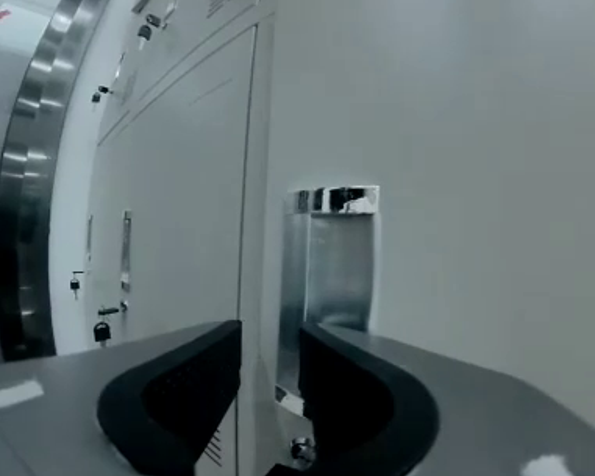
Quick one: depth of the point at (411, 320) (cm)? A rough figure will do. 9 cm
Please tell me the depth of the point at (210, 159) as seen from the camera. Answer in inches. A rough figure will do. 7 in
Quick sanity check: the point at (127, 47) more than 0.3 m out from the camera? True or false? True
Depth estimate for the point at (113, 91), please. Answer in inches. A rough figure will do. 16 in
